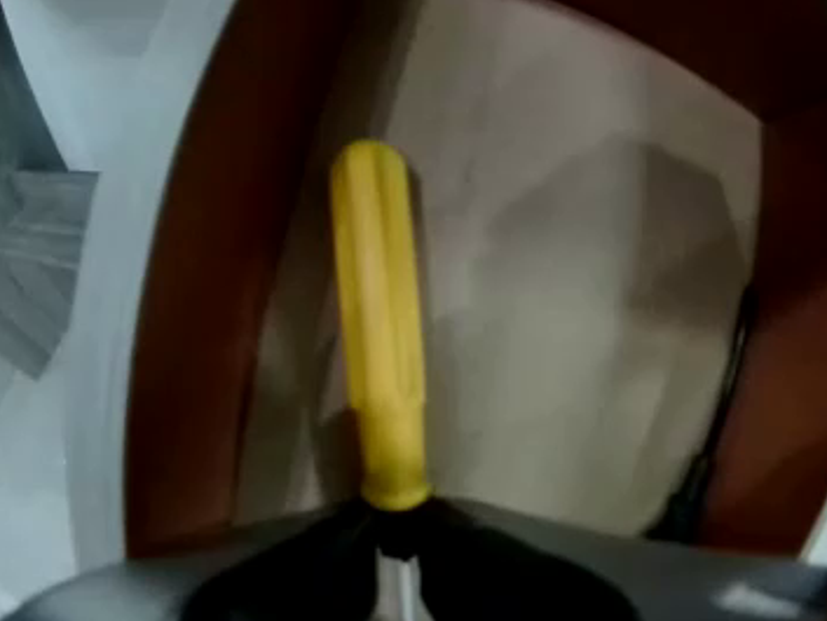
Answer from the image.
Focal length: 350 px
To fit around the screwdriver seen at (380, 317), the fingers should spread 2.2 centimeters.
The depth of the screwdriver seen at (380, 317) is 9.9 centimeters.
